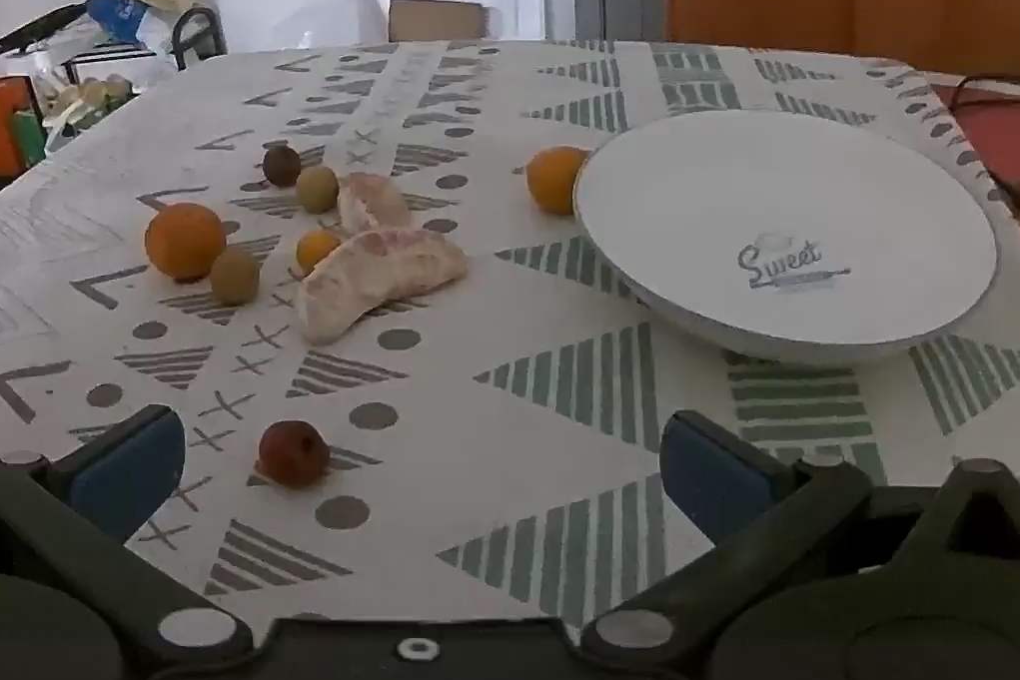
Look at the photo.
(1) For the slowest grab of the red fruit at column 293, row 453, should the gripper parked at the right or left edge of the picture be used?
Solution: right
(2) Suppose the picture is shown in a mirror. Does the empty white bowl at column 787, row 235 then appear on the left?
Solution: yes
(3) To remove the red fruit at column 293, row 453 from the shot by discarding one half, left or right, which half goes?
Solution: left
